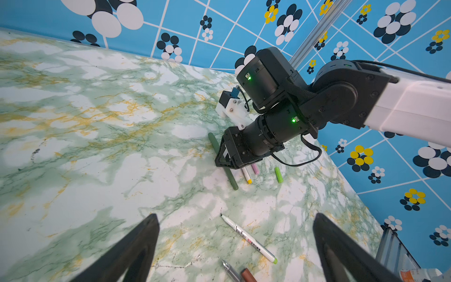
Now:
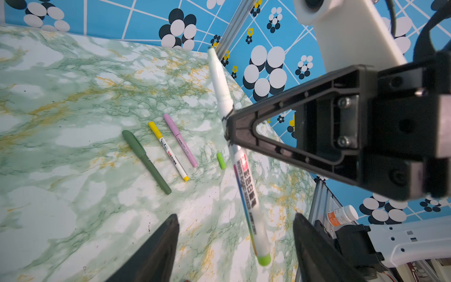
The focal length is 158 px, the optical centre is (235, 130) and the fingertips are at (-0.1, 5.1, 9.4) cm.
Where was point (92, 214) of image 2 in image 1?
[187, 187]
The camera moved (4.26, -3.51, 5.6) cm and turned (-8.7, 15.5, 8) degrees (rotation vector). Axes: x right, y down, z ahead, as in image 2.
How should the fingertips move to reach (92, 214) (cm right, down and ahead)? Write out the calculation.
Match in image 1: (187, 187)
Lens distortion: small
Without the rotation = (187, 187) rotated by (8.7, -15.5, -8) degrees = (147, 176)
Parallax in x = 147 − 92 = 55 px
Pixels from centre = 147 − 235 = -88 px
Depth = (focal length × move right − pixels from centre × move ahead) / parallax = (158 × 4.26 − (-88) × 5.6) / 55 = (673.08 − (-492.8)) / 55 = 1165.88 / 55 = 21.2 cm
Right of the camera ≈ -19.3 cm
Down from the camera ≈ 10.6 cm
From the fingertips = (right, down, depth) − fingertips = (-19.3, 10.6, 21.2) − (-0.1, 5.1, 9.4) = (-19.2, 5.5, 11.8) cm
Between the fingers? no
